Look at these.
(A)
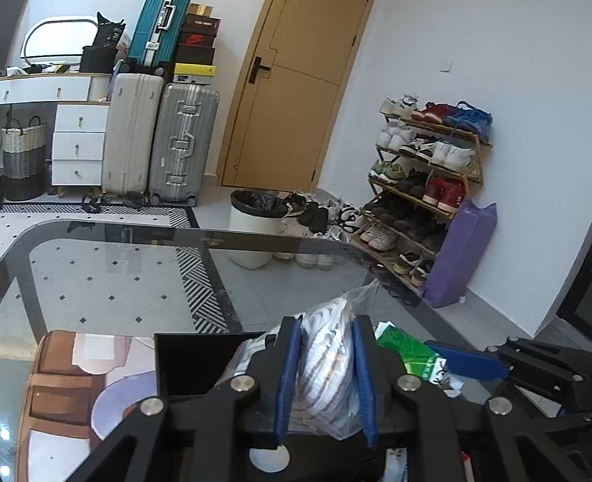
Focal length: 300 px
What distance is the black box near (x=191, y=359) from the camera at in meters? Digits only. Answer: 0.20
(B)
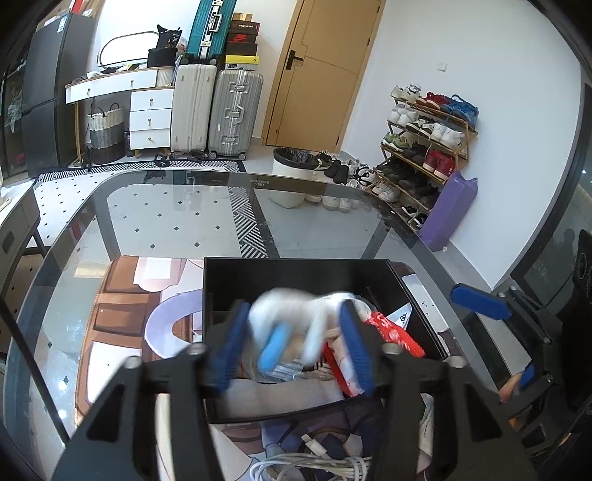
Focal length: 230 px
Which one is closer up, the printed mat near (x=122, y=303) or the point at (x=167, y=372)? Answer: point at (x=167, y=372)
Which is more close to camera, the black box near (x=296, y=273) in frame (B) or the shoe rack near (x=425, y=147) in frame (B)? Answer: black box
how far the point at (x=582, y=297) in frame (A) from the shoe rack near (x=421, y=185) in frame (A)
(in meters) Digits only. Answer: 1.37
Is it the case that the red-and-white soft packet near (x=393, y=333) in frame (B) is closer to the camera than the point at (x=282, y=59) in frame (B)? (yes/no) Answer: Yes.
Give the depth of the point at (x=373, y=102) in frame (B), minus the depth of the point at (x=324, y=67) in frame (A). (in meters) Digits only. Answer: -0.35
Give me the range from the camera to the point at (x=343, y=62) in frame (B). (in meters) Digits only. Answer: 1.75
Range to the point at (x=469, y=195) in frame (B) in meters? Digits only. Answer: 1.09
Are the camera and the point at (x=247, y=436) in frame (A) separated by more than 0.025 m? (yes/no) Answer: Yes.
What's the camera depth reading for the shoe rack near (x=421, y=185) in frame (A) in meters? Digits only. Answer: 1.57
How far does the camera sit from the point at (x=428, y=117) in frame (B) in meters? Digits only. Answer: 1.20
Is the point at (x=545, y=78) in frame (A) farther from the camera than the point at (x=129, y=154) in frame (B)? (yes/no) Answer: No.
